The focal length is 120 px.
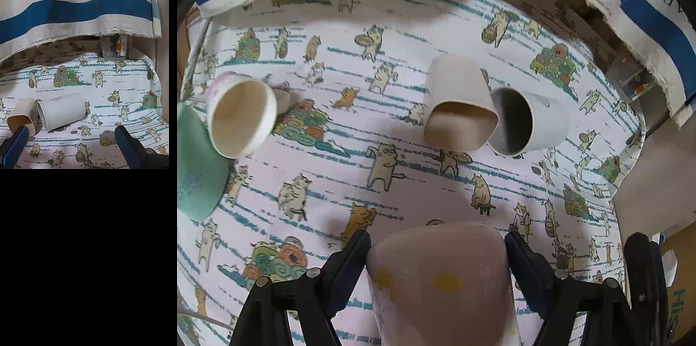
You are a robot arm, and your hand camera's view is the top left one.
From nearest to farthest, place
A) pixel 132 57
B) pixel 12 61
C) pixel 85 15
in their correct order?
pixel 85 15
pixel 132 57
pixel 12 61

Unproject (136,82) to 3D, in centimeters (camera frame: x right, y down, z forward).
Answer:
(17.2, -0.8, 36.2)

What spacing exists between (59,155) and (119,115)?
227 mm

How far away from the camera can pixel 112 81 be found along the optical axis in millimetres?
353

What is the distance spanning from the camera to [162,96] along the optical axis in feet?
1.073

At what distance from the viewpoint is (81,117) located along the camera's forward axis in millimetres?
306

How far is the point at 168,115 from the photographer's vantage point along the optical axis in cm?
29.2

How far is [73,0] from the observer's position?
28.6cm

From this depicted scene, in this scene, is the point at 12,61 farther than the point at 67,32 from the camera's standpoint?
Yes

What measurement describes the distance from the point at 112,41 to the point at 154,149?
29.8cm

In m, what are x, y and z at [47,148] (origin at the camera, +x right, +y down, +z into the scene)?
(-0.081, 0.141, 0.224)

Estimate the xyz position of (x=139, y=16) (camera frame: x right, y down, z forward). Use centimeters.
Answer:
(15.4, -18.4, 25.4)

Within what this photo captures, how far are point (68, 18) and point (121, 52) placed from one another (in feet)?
0.589

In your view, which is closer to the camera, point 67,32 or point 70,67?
point 67,32

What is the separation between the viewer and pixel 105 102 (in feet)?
1.176

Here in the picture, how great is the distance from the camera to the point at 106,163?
0.609 feet

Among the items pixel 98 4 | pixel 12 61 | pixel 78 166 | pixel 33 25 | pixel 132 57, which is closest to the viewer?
pixel 78 166

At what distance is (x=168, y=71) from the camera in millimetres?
296

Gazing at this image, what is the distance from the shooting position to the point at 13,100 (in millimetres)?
334

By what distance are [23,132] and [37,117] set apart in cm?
22.4

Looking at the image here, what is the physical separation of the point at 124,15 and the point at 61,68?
0.228 metres

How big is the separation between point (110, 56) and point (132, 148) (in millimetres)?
303

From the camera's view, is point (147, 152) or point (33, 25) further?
point (33, 25)
